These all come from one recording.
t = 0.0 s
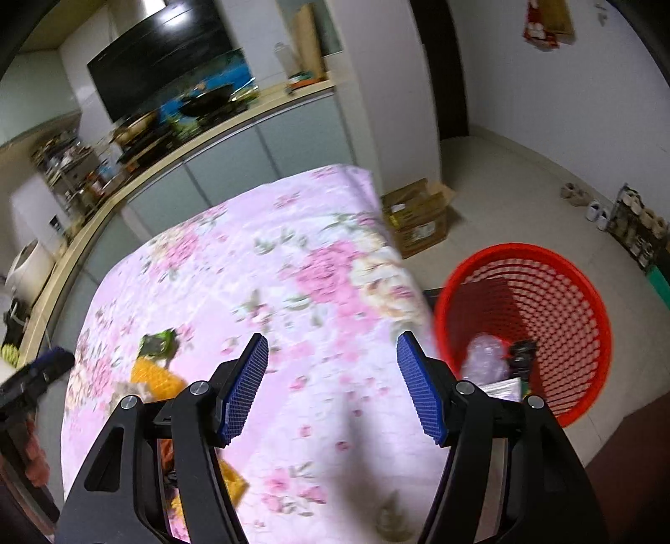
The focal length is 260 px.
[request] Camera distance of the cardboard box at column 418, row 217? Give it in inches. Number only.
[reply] 40.4
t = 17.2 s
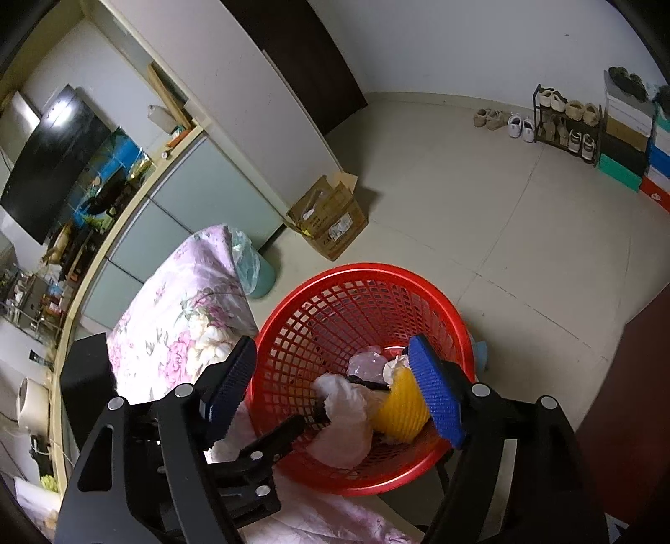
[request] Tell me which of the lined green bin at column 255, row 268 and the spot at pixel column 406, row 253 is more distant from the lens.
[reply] lined green bin at column 255, row 268
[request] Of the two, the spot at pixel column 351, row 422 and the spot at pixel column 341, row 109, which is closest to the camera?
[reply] spot at pixel column 351, row 422
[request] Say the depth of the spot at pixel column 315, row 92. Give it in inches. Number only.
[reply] 66.6
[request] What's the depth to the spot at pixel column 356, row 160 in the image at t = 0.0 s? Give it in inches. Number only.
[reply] 47.7
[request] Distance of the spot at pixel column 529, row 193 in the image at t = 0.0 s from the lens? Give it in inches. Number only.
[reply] 47.0
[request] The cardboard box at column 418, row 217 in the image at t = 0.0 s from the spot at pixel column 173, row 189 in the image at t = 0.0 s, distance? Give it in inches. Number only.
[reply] 44.2
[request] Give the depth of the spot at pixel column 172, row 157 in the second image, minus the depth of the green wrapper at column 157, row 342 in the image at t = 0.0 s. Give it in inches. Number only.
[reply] 25.3
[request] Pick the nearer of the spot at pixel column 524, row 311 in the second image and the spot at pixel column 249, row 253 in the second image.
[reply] spot at pixel column 524, row 311 in the second image
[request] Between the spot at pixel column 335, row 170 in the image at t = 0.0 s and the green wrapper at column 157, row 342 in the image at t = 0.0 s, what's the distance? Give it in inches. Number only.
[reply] 15.4
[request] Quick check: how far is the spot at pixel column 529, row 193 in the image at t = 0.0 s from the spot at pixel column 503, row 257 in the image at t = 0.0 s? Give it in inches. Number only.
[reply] 58.0
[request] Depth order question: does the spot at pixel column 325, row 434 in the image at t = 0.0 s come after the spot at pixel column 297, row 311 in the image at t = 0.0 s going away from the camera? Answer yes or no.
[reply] no
